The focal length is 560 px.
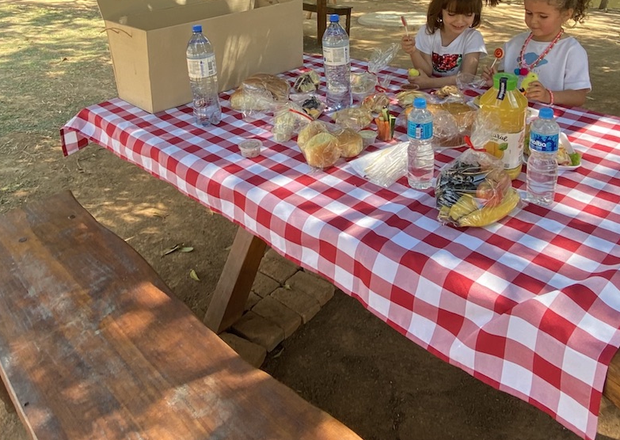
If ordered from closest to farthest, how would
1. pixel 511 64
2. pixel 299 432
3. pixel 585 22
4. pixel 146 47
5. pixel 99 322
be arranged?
pixel 299 432, pixel 99 322, pixel 146 47, pixel 511 64, pixel 585 22

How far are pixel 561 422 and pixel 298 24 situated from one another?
79.4 inches

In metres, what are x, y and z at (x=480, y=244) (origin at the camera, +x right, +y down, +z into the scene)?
(0.40, 0.05, 1.33)

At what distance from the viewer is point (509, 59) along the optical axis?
2694 millimetres

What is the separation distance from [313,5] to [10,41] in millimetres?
4051

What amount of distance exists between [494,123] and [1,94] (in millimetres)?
5339

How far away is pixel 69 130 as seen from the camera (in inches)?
93.0

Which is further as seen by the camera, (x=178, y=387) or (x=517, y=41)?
(x=517, y=41)

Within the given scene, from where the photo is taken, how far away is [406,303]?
50.7 inches

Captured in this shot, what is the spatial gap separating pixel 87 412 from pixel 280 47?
175 cm

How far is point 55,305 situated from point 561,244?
1.44 metres

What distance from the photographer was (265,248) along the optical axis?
233 cm

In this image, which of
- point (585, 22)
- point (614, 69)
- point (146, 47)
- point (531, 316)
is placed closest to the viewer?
point (531, 316)

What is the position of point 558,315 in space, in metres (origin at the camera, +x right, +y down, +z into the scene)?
(0.48, 0.18, 1.11)

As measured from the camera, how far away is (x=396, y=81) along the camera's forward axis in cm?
256

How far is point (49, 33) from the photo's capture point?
7722 millimetres

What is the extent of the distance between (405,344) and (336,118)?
112 centimetres

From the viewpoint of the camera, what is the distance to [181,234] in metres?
3.33

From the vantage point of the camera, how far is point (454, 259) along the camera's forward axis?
1.27 meters

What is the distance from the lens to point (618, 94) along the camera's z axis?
5.26 metres

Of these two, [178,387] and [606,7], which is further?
[606,7]

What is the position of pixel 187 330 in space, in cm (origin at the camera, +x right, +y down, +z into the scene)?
(-35, 32, 165)

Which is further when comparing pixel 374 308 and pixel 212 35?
pixel 212 35
